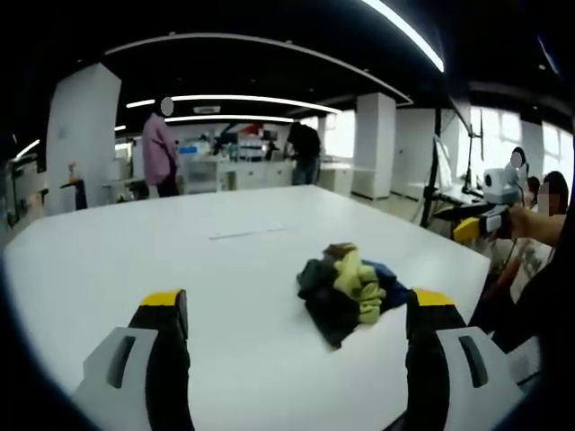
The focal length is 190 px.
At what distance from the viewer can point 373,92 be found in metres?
3.686

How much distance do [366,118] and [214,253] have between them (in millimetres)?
4706

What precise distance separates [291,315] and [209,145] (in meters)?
5.989

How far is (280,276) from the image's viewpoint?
1.242 ft

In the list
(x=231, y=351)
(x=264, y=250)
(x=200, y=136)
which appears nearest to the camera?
(x=231, y=351)

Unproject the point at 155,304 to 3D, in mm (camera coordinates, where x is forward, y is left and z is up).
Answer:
(70, 73, -49)

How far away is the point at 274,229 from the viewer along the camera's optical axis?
604 millimetres

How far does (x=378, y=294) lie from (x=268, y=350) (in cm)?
19.4

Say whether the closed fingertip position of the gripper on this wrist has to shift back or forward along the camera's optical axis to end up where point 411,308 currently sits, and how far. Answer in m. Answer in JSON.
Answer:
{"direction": "back", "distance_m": 0.039}

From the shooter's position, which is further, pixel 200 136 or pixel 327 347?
pixel 200 136

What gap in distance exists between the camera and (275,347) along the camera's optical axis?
0.214 metres

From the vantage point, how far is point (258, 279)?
362mm

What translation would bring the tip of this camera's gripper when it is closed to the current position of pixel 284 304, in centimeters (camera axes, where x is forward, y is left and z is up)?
(17.5, 1.7, -11.0)

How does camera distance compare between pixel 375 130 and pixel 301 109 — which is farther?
pixel 301 109

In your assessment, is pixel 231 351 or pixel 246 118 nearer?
pixel 231 351

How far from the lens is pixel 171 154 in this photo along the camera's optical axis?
1.365m

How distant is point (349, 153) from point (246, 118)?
3.515m

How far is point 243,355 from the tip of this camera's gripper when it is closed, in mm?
174

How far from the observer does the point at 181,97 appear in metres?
3.362

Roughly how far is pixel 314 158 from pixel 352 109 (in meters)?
3.512

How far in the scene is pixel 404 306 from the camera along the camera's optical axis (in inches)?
10.94

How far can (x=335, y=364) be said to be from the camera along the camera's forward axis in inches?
7.36

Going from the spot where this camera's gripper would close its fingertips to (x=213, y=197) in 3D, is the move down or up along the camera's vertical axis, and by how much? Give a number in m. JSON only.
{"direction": "up", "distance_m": 0.119}

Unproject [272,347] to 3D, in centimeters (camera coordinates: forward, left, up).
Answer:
(21.5, 3.2, -19.0)

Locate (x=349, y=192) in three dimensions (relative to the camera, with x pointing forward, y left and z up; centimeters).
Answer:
(338.8, -97.0, 33.7)

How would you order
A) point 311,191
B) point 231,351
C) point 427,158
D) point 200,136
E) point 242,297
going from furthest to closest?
point 200,136 > point 427,158 > point 311,191 > point 242,297 > point 231,351

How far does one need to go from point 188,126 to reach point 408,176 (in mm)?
6795
